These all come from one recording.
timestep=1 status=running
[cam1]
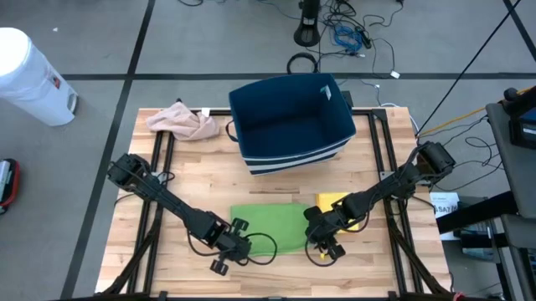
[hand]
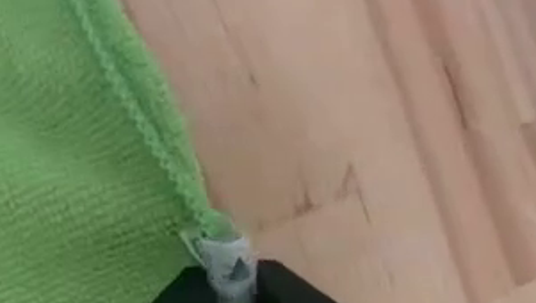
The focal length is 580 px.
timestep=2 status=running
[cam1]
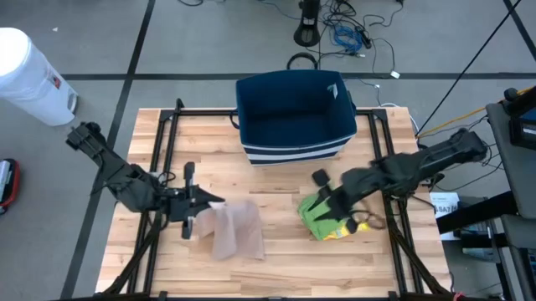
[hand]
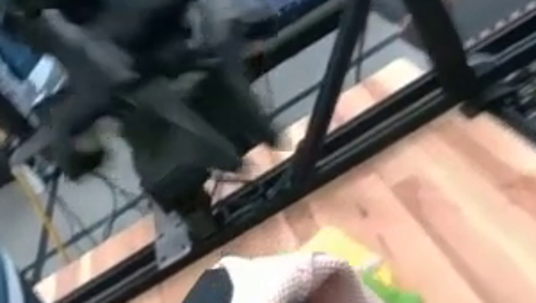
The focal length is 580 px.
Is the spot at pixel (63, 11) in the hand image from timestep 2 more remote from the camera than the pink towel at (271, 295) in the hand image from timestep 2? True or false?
true
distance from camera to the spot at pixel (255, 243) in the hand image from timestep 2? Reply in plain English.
Around 75.4 centimeters.
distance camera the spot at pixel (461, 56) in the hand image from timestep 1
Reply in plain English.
Depth: 15.8 centimeters.
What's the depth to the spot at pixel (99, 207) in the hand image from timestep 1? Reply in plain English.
12.9 centimeters, roughly.
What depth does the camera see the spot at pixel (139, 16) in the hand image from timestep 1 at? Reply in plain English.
Depth: 14.2 centimeters.
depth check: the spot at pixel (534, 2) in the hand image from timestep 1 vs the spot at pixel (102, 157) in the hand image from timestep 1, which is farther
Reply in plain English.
The spot at pixel (534, 2) in the hand image from timestep 1 lies farther out.
